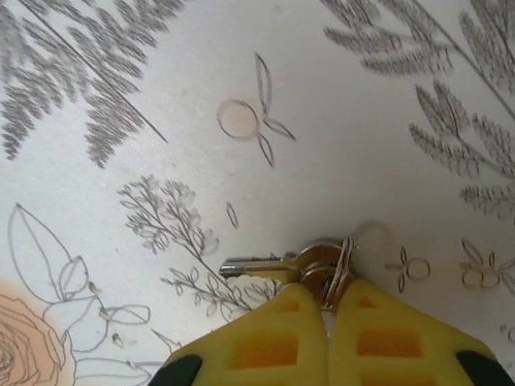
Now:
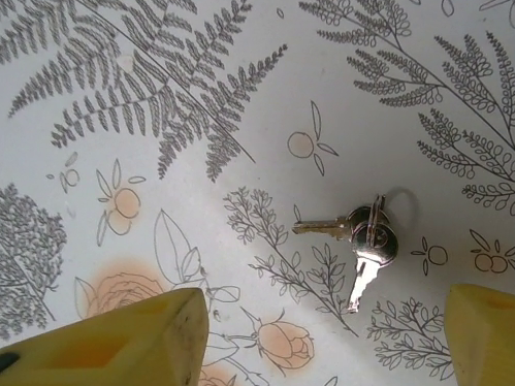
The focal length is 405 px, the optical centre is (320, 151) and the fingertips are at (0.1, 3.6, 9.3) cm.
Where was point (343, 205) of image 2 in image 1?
[298, 209]
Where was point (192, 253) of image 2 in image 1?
[74, 264]
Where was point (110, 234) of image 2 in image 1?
out of view
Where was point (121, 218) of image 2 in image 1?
out of view
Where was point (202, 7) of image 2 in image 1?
out of view
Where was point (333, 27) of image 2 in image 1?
out of view
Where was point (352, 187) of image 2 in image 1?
[313, 185]
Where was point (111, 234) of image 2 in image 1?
out of view
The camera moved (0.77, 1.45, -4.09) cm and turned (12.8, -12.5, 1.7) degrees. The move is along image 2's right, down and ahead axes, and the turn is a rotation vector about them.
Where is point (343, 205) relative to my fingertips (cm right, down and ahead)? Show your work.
Match in image 1: (298, 209)
Lens distortion: small
Without the rotation = (298, 209) rotated by (-12.8, 12.5, -1.7) degrees = (392, 307)
Parallax in y = 307 − 205 = 102 px
Pixels from centre = 307 − 151 = 156 px
Depth = (focal length × move down − pixels from centre × move ahead) / parallax = (405 × 1.45 − 156 × (-4.09)) / 102 = (587.25 − (-638.04)) / 102 = 1225.29 / 102 = 12.0 cm
Right of the camera = (x − centre x) × depth / focal length = (343 − 320) × 12.0 / 405 = 0.7 cm
Down from the camera = (y − centre y) × depth / focal length = (205 − 151) × 12.0 / 405 = 1.6 cm
Offset = (right, down, depth) − fingertips = (0.7, 1.6, 12.0) − (0.1, 3.6, 9.3) = (0.6, -2.0, 2.7) cm
Between the fingers? no
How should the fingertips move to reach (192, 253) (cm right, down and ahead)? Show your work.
Match in image 1: (74, 264)
Lens distortion: small
Without the rotation = (74, 264) rotated by (-12.8, 12.5, -1.7) degrees = (171, 358)
Parallax in y = 358 − 253 = 105 px
Pixels from centre = 358 − 151 = 207 px
Depth = (focal length × move down − pixels from centre × move ahead) / parallax = (405 × 1.45 − 207 × (-4.09)) / 105 = (587.25 − (-846.63)) / 105 = 1433.88 / 105 = 13.7 cm
Right of the camera = (x − centre x) × depth / focal length = (192 − 320) × 13.7 / 405 = -4.3 cm
Down from the camera = (y − centre y) × depth / focal length = (253 − 151) × 13.7 / 405 = 3.5 cm
Offset = (right, down, depth) − fingertips = (-4.3, 3.5, 13.7) − (0.1, 3.6, 9.3) = (-4.4, -0.1, 4.4) cm
Between the fingers? no
